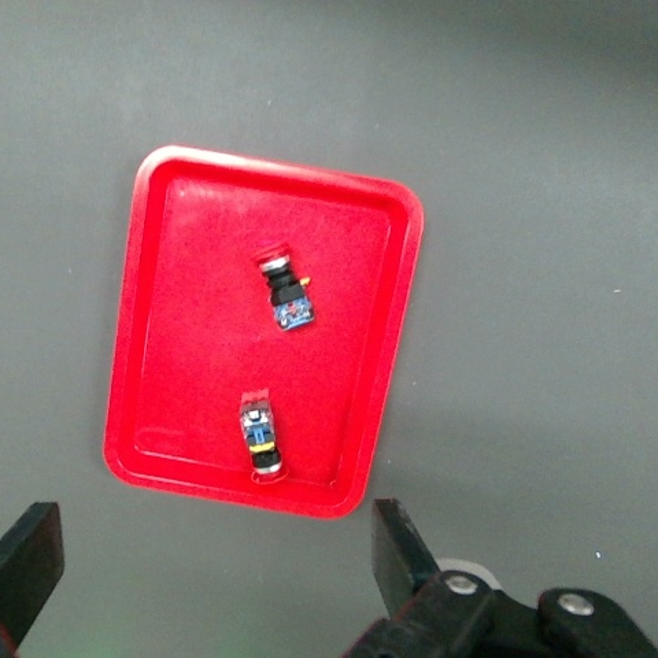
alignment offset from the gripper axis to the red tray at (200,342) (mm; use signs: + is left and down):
(+42, -22)
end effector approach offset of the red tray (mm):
375
